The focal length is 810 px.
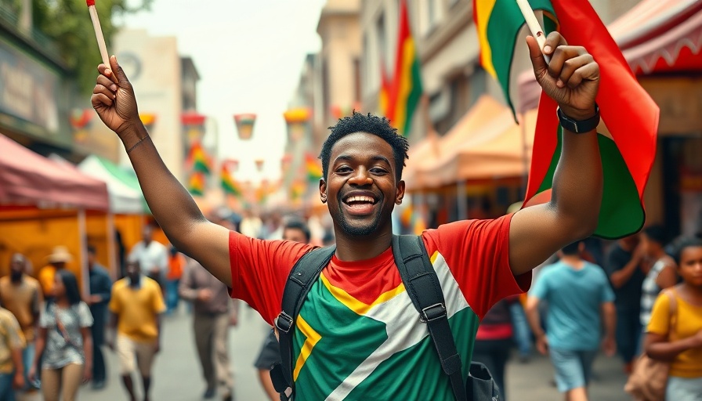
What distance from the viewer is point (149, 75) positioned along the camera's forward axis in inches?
2594

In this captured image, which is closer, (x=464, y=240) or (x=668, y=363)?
(x=464, y=240)

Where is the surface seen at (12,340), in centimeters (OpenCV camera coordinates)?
(-281, 116, 670)

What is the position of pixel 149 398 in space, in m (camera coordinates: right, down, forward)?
(-2.23, 2.19, 8.92)

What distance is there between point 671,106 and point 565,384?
112 inches

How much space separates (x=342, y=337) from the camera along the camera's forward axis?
2.43 meters

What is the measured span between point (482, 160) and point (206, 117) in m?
24.0

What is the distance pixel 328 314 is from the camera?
2.48m

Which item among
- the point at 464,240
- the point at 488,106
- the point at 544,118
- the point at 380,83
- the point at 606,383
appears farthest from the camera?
the point at 380,83

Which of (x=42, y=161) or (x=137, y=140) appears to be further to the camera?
(x=42, y=161)

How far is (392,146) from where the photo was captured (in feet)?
8.75

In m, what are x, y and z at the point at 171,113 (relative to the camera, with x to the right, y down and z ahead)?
(-14.57, -7.11, 65.75)

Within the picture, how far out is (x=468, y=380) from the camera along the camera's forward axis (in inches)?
101

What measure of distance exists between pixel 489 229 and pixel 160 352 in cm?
1149

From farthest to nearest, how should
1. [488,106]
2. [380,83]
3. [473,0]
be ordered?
[380,83]
[488,106]
[473,0]

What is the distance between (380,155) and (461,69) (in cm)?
1729

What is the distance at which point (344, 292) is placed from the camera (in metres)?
2.50

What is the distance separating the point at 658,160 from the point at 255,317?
10228 millimetres

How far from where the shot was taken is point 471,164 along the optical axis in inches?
432

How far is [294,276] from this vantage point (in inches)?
102

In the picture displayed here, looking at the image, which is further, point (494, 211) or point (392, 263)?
point (494, 211)

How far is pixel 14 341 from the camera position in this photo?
22.0ft

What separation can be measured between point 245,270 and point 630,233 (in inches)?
50.7
